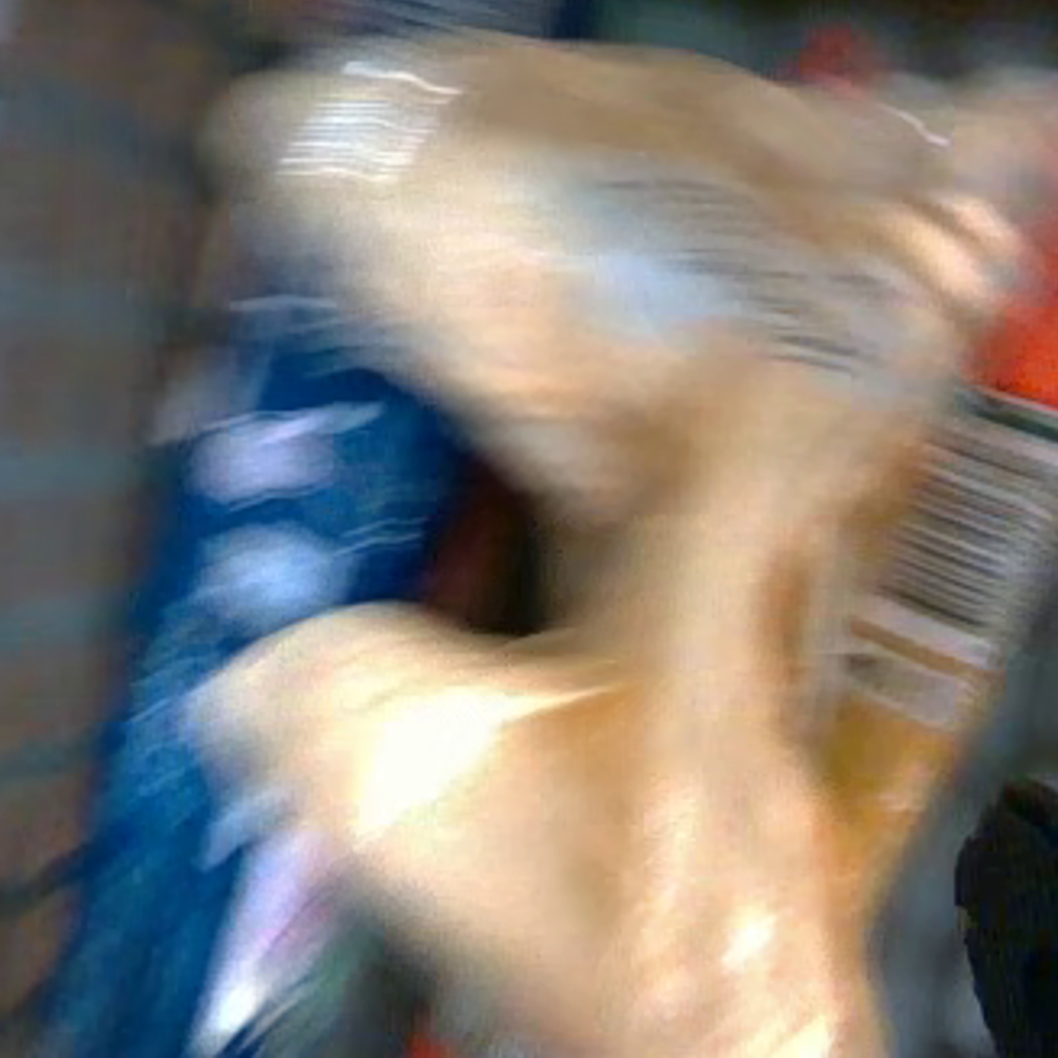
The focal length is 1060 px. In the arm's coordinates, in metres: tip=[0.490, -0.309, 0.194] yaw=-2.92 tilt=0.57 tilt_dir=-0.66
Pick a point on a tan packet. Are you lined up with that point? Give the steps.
Tan packet: at (700, 541)
Going straight down, the gripper lands at: (633, 666)
Offset right in the image ≈ 0.010 m
Offset up in the image ≈ 0.021 m
Image right, in the arm's axes = (cos(yaw), sin(yaw)) = (cos(-2.92), sin(-2.92)) = (-0.976, -0.220)
Image up, in the arm's axes = (-sin(yaw), cos(yaw)) = (0.220, -0.976)
Move = offset right × image right + offset up × image up = 0.010 × (-0.976, -0.220) + 0.021 × (0.220, -0.976) = (-0.005, -0.023) m
Target = tip + move = (0.490, -0.309) + (-0.005, -0.023) = (0.485, -0.332) m
Length of the move = √((-0.005)² + (-0.023)²) = 0.024 m
Lined up (within 0.02 m)? 0.024 ≥ 0.02, so no
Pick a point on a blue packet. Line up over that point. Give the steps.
Blue packet: at (276, 541)
Going straight down, the gripper lands at: (633, 666)
Offset right in the image ≈ -0.071 m
Offset up in the image ≈ 0.018 m
Image right, in the arm's axes = (cos(yaw), sin(yaw)) = (cos(-2.92), sin(-2.92)) = (-0.976, -0.220)
Image up, in the arm's axes = (-sin(yaw), cos(yaw)) = (0.220, -0.976)
Move = offset right × image right + offset up × image up = -0.071 × (-0.976, -0.220) + 0.018 × (0.220, -0.976) = (0.073, -0.002) m
Target = tip + move = (0.490, -0.309) + (0.073, -0.002) = (0.563, -0.311) m
Length of the move = √(0.073² + (-0.002)²) = 0.073 m
Lined up before moving (within 0.02 m)? 0.073 ≥ 0.02, so no
